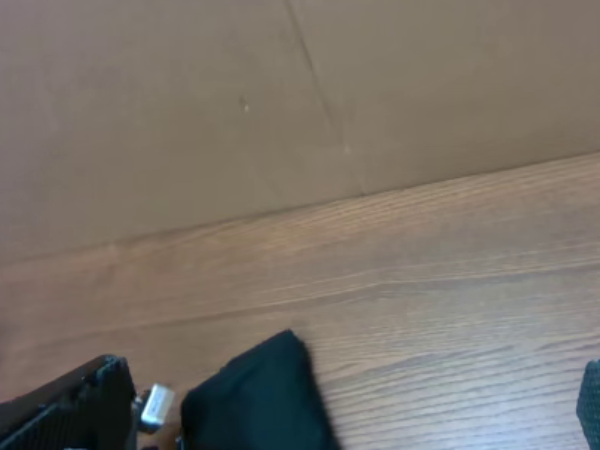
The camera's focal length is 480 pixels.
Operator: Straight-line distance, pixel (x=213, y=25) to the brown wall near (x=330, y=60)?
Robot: 13.1 cm
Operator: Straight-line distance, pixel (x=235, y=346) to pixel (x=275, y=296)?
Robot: 8.6 cm
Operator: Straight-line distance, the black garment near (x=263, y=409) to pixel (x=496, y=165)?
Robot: 44.9 cm
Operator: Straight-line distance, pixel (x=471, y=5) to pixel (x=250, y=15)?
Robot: 23.1 cm
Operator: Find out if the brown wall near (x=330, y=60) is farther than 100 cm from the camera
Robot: no
